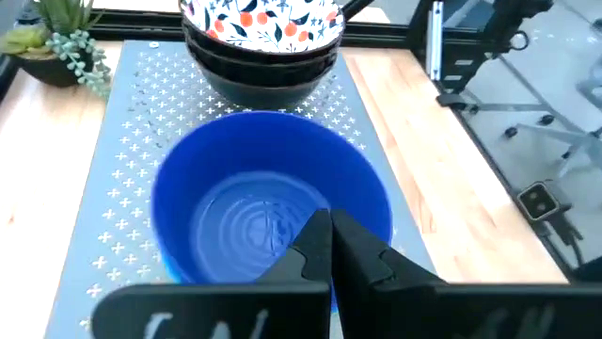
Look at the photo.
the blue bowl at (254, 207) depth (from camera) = 19.5 centimetres
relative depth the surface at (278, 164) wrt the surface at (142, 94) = -6.2 centimetres
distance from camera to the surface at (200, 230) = 17.9 centimetres
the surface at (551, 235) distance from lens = 42.1 centimetres
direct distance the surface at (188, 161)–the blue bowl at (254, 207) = 5.1 centimetres
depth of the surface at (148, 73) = 28.2 centimetres
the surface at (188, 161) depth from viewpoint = 16.7 centimetres
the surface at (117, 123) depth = 24.1 centimetres
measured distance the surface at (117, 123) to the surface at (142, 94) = 3.7 centimetres
